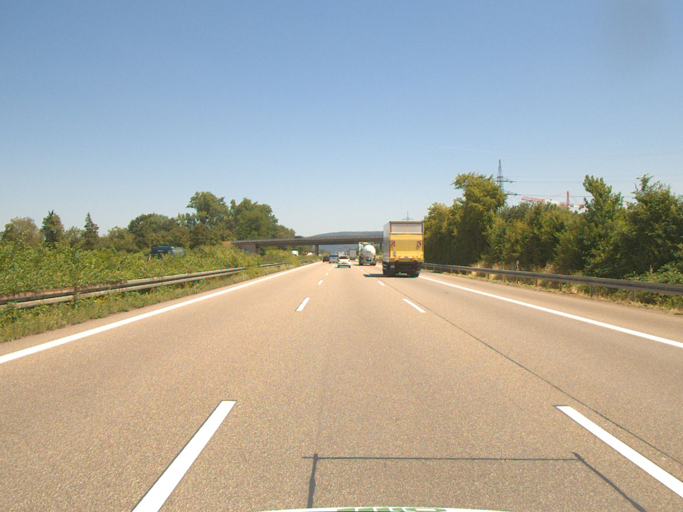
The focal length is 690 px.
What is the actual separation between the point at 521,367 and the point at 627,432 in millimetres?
3568

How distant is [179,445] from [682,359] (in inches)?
316

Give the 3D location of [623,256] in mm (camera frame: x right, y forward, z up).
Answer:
(13396, 32431, -17)

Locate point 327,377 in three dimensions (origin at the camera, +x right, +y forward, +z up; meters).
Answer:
(-0.18, 8.69, -1.46)

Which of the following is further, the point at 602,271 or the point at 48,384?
the point at 602,271

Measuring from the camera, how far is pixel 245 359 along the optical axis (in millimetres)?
10071

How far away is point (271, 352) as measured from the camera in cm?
1085

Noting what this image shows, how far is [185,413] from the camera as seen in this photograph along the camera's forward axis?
6664mm

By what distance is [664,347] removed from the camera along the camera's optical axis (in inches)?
463

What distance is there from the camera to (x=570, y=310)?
2002 centimetres

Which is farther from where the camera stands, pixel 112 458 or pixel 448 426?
pixel 448 426

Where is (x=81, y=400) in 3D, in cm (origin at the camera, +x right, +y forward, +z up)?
(-271, 726, -144)

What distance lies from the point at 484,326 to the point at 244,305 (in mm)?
8083

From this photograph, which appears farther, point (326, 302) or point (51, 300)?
point (326, 302)

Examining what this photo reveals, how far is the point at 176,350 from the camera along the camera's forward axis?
11.0 metres

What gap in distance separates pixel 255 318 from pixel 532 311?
8.04 m

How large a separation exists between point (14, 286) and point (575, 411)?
35.6ft

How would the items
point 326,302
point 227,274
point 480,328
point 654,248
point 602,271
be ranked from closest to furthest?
point 480,328
point 326,302
point 654,248
point 602,271
point 227,274

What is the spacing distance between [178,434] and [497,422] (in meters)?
2.88

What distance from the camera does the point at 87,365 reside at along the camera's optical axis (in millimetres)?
9616

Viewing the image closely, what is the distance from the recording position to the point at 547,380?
856 cm

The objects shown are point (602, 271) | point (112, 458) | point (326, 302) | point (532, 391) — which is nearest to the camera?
point (112, 458)

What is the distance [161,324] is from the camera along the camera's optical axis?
15181mm
